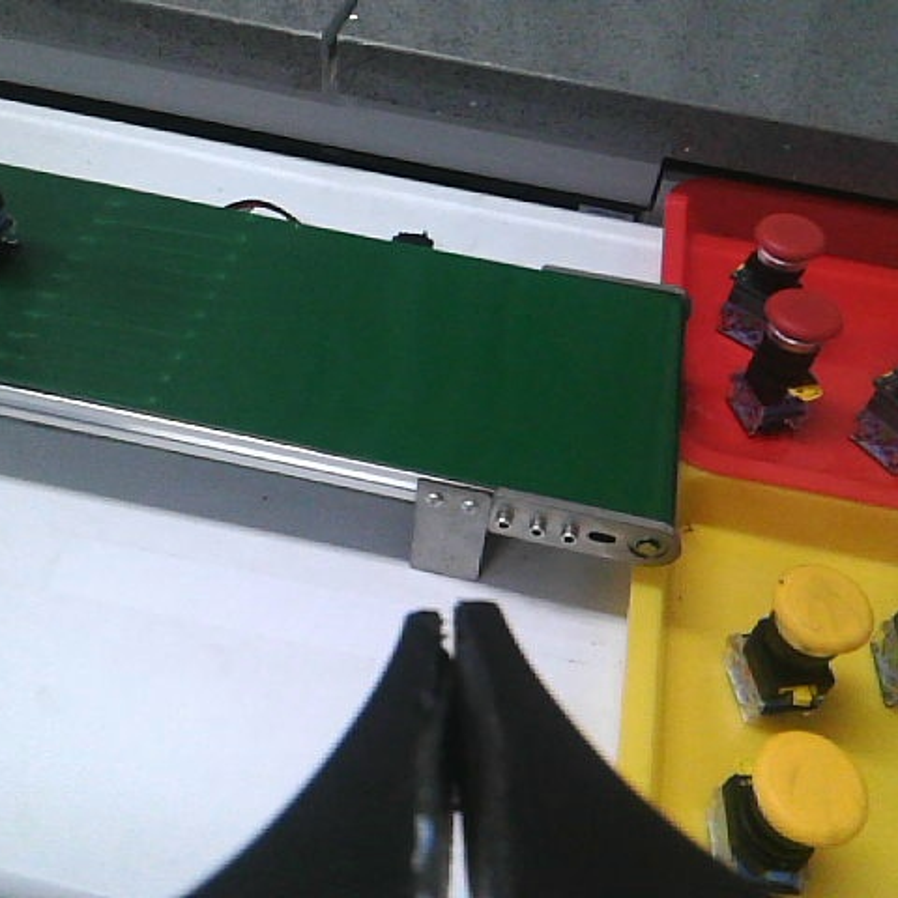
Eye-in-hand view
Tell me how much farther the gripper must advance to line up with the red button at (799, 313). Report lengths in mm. 357
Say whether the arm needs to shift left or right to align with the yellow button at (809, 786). right
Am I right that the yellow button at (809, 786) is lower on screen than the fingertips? yes
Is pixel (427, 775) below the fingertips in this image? yes
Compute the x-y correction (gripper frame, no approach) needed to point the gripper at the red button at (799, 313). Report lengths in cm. right by 17.3, then down by 3.8
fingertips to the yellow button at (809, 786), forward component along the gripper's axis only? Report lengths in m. 0.151
